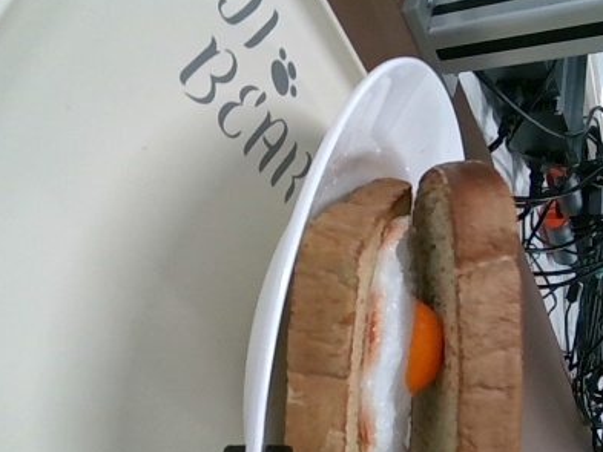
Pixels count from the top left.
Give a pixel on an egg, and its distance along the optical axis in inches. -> x=419, y=347, 7.5 inches
